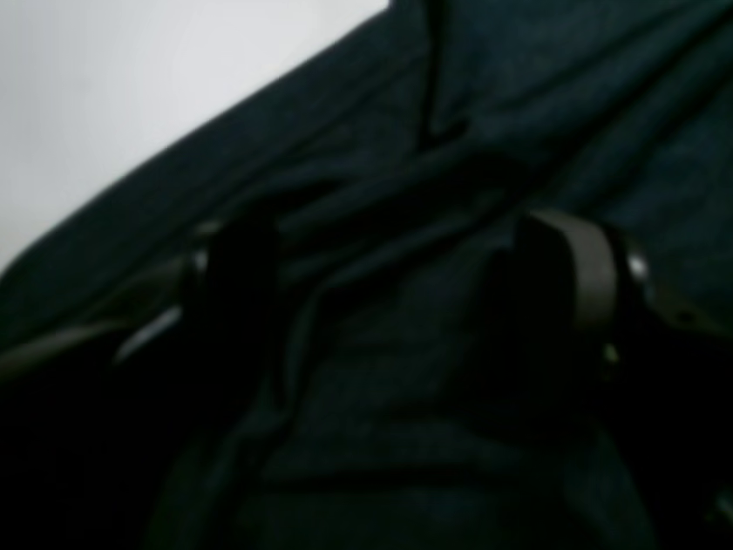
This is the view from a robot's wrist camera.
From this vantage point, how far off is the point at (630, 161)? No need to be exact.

12 cm, roughly.

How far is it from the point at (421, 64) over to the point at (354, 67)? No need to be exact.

Estimated: 2 cm.

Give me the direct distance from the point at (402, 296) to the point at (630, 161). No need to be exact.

Just about 7 cm.

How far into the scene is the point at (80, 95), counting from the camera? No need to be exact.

Its depth is about 14 cm.

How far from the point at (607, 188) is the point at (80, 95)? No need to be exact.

My estimate is 15 cm.

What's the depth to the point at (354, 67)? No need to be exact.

Maybe 13 cm.

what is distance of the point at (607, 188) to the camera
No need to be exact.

Maybe 12 cm.

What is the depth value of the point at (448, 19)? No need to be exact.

13 cm or so.

